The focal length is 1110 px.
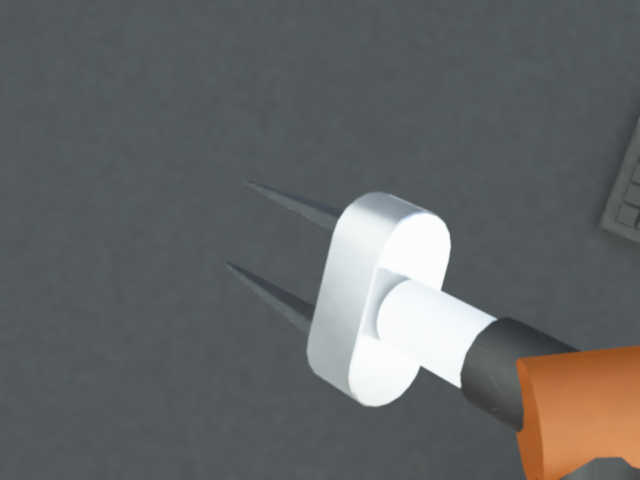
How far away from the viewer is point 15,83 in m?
1.00

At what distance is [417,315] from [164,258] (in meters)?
0.43

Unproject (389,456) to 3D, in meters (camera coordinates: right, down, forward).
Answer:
(0.060, 0.186, 0.958)

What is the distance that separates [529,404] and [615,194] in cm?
50.0

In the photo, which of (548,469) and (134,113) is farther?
(134,113)

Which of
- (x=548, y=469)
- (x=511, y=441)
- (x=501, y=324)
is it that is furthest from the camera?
(x=511, y=441)

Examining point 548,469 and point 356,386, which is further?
point 356,386

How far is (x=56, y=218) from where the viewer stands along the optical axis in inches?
38.82

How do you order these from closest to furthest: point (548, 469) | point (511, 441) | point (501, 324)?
point (548, 469) → point (501, 324) → point (511, 441)

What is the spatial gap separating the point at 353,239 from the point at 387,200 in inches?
1.22

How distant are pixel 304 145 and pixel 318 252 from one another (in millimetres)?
97

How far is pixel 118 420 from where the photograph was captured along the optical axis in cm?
96.2

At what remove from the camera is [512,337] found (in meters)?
0.55

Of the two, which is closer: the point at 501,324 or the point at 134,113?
the point at 501,324

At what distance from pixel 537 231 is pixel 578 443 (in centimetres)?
50.6

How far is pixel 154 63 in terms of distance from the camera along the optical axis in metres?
1.00

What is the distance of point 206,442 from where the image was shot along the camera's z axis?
37.78 inches

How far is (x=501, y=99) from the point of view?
1001mm

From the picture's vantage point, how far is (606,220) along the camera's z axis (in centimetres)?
97.2

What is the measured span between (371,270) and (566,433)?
157 millimetres

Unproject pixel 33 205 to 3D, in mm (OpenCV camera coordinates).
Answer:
(-254, -31, 988)

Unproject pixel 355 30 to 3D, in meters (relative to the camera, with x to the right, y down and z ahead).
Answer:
(0.032, -0.190, 1.010)

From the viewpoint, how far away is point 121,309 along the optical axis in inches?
38.39
